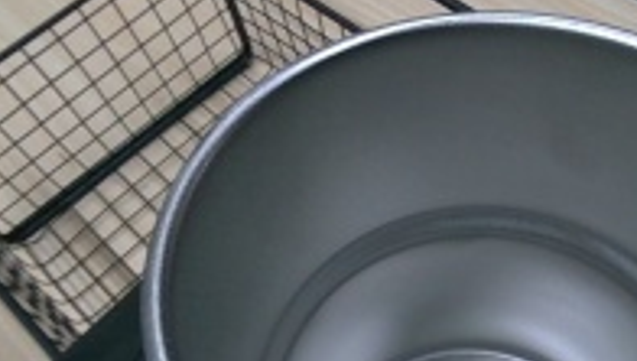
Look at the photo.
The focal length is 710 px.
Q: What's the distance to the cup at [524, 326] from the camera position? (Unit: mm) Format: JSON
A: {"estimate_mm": 117}
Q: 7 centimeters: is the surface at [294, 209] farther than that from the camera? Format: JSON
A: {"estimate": true}
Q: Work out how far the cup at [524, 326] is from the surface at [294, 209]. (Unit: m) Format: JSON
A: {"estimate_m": 0.049}
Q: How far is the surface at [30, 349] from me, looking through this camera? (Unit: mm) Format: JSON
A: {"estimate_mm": 302}
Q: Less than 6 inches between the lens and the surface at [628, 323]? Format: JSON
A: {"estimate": true}
